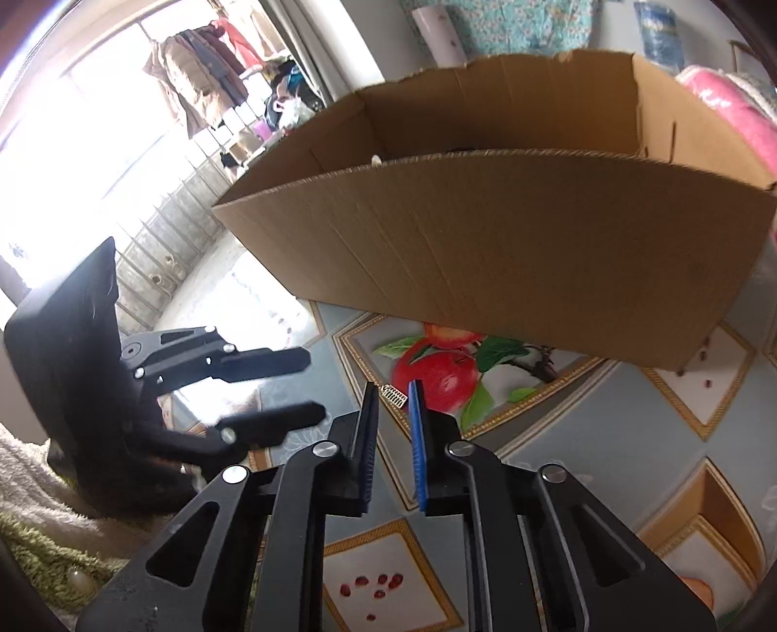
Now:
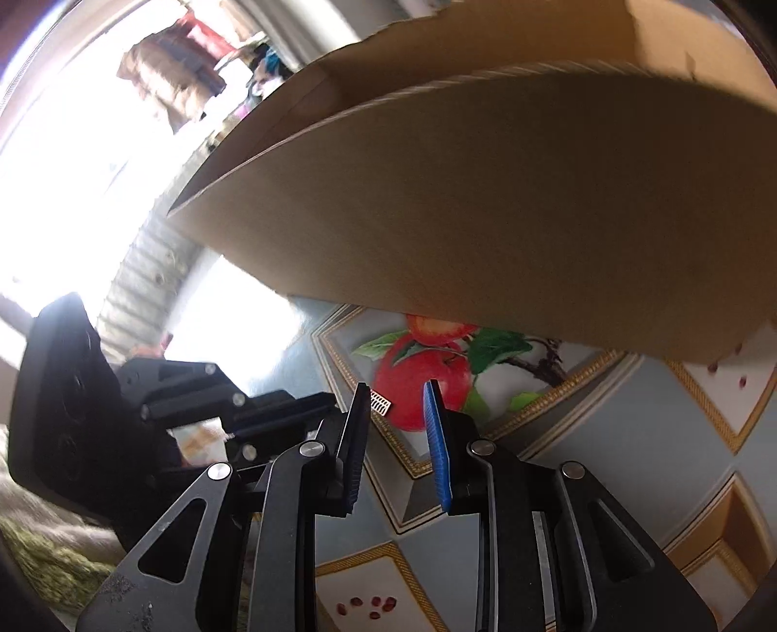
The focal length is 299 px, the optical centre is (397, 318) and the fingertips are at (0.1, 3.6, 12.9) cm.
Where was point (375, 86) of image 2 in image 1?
[403, 121]
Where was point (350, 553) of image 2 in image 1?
[358, 532]
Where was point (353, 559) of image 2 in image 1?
[360, 538]
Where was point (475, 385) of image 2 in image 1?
[481, 381]
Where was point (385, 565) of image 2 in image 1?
[394, 541]
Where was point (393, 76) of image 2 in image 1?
[423, 110]
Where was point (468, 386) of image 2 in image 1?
[475, 381]
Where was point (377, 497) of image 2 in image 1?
[389, 476]
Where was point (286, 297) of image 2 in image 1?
[308, 303]
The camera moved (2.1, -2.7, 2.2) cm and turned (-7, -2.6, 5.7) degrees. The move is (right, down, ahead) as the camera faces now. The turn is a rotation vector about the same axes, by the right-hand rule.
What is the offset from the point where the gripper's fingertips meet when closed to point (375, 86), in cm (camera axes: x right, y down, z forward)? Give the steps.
Same point in image 1: (403, 121)
Lens distortion: too large to triangulate
Depth by eye ≈ 21.2 cm
Right of the camera ≈ -2.0 cm
Down from the camera ≈ -21.2 cm
From the fingertips = (right, down, depth) − fingertips = (-2.0, -21.2, 21.2) − (0.1, 3.6, 12.9) = (-2.1, -24.8, 8.3) cm
Between the fingers? no
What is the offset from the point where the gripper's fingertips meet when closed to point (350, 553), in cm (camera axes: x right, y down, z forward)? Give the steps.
Same point in image 1: (358, 532)
Lens distortion: too large to triangulate
Depth by eye ≈ 12.7 cm
Right of the camera ≈ -2.6 cm
Down from the camera ≈ 13.1 cm
From the fingertips = (right, down, depth) − fingertips = (-2.6, 13.1, 12.7) − (0.1, 3.6, 12.9) = (-2.7, 9.5, -0.2) cm
Between the fingers? no
